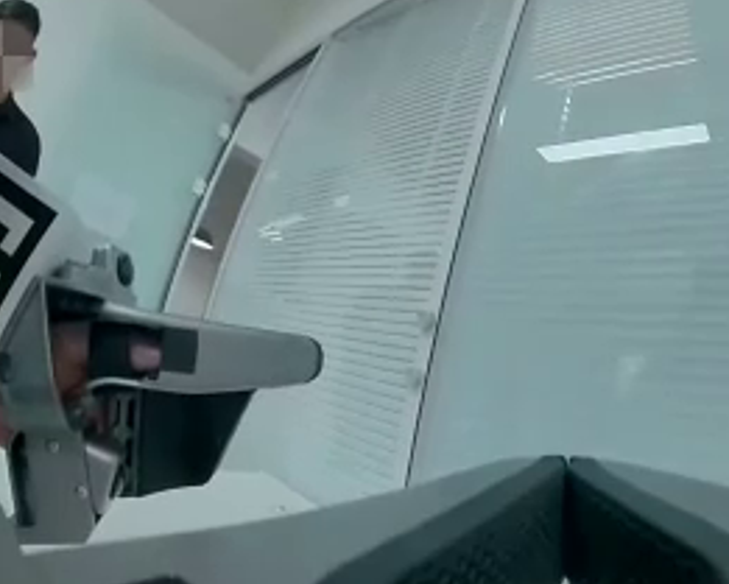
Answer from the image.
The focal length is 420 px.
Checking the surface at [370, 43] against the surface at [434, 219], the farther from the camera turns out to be the surface at [370, 43].
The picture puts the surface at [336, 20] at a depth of 181.3 centimetres.
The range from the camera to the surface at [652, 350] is 42.9 centimetres.
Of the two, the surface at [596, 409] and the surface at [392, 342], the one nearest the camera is the surface at [596, 409].
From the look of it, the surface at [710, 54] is 44.4 centimetres from the camera.
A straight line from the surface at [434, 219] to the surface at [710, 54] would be 58.5 centimetres long.
